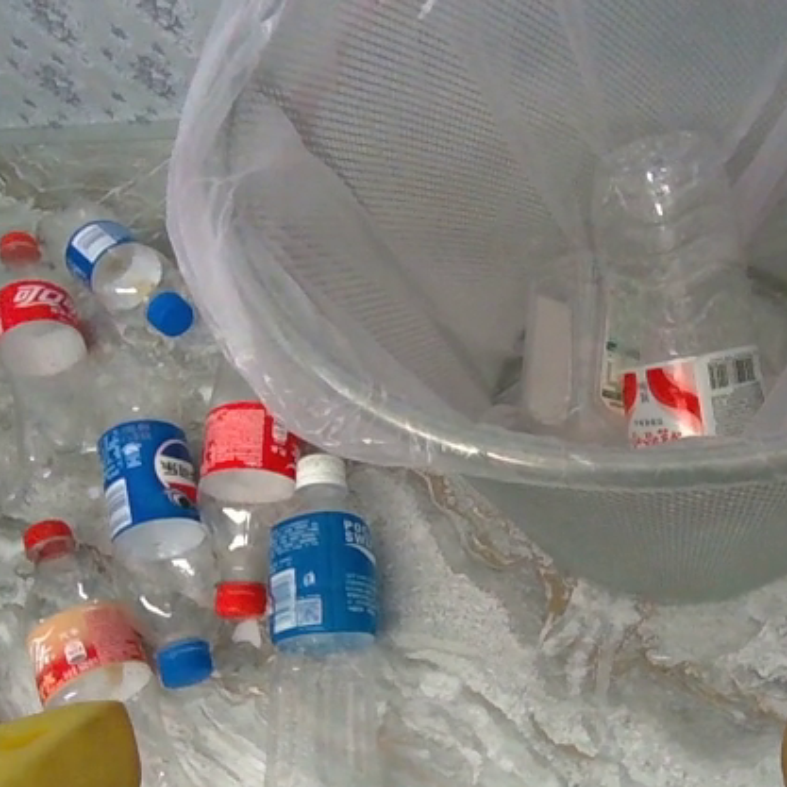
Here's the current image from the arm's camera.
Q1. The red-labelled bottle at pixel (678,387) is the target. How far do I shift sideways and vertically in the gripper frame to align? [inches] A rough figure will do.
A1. Right: 4 in, down: 2 in.

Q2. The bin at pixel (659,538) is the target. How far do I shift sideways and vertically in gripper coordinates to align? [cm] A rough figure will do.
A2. Right: 6 cm, down: 5 cm.

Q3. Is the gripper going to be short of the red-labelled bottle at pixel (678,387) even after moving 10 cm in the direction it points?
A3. Yep.

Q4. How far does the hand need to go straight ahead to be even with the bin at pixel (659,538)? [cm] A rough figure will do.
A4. About 13 cm.

